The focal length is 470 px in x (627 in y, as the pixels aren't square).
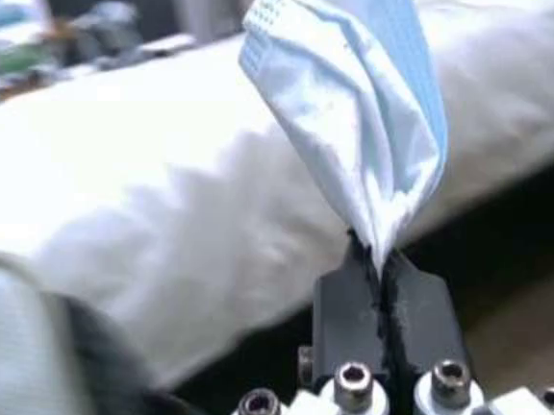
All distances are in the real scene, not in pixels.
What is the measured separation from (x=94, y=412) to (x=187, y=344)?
0.38m

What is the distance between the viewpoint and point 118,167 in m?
0.61

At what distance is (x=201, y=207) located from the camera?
0.62m

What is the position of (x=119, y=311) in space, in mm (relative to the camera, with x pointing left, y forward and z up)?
(189, 590, -97)

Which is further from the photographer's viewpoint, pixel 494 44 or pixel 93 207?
pixel 494 44

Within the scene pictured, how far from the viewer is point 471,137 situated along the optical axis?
28.95 inches

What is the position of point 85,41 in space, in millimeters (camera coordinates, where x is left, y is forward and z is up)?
(1928, 5146, 1256)

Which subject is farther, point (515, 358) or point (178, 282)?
point (515, 358)

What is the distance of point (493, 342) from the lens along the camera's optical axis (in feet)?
3.35

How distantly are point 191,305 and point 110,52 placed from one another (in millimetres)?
4870

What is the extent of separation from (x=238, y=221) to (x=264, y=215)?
0.124 feet

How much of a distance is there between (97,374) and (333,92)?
202 mm

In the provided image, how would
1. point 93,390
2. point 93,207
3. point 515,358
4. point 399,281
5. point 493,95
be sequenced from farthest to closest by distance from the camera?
point 515,358 → point 493,95 → point 93,207 → point 93,390 → point 399,281

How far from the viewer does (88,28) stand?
16.761 ft

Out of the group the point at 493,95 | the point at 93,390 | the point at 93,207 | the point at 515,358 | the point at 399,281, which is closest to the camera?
the point at 399,281

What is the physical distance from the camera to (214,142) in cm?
63.2

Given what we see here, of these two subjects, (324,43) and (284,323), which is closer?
(324,43)

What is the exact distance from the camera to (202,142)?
24.83 inches

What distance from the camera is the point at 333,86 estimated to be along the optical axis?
133 millimetres

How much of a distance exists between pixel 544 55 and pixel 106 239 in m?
0.72

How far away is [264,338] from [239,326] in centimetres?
6.1

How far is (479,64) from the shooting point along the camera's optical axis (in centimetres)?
74.5

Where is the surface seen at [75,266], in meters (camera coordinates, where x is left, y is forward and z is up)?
(0.233, 0.573, -0.053)
